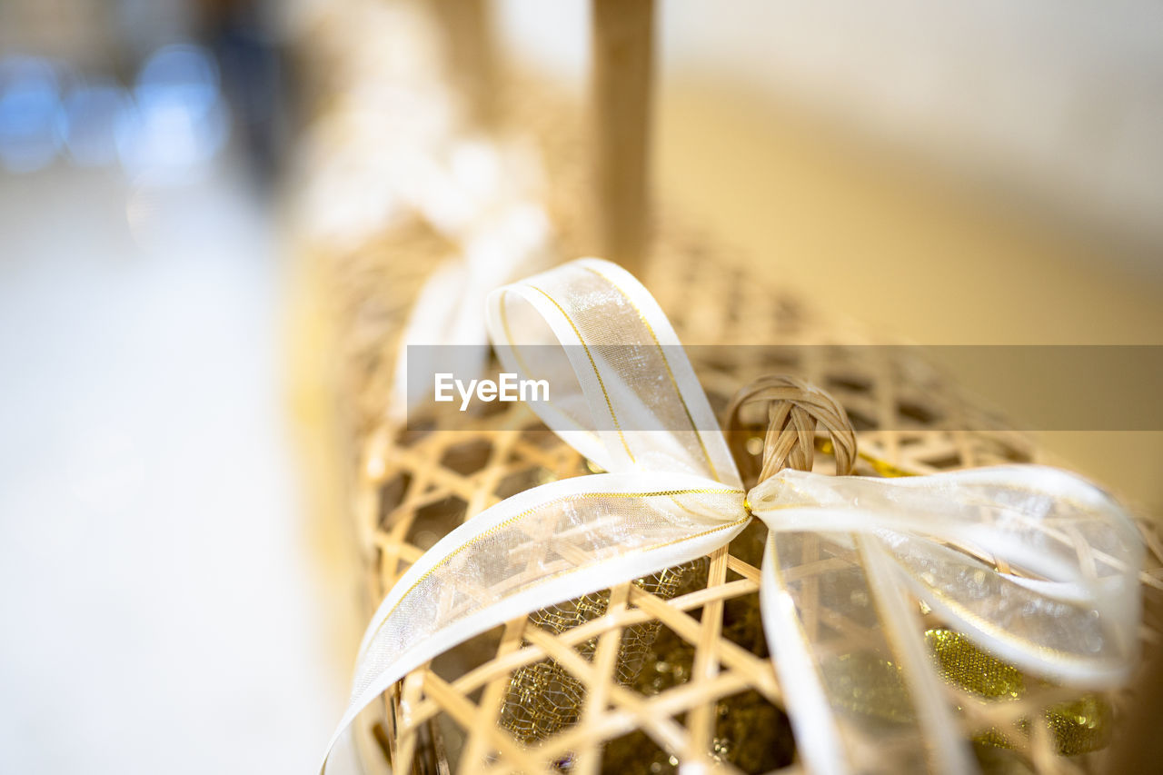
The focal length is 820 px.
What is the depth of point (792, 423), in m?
0.143
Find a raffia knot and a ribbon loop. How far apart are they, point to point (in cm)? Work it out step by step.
Raffia knot: pixel (790, 427), depth ≈ 14.4 cm
Ribbon loop: pixel (610, 370), depth ≈ 15.1 cm
Difference in the image plane ≈ 3.3 cm
Depth difference = 15.1 - 14.4 = 0.7 cm
Straight-line distance = sqrt(difference in the image plane^2 + depth difference^2) = sqrt(3.3^2 + 0.7^2) = 3.4 cm
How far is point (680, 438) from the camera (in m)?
0.153
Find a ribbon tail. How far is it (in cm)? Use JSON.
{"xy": [540, 564], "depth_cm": 13.9}
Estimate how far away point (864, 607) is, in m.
0.130
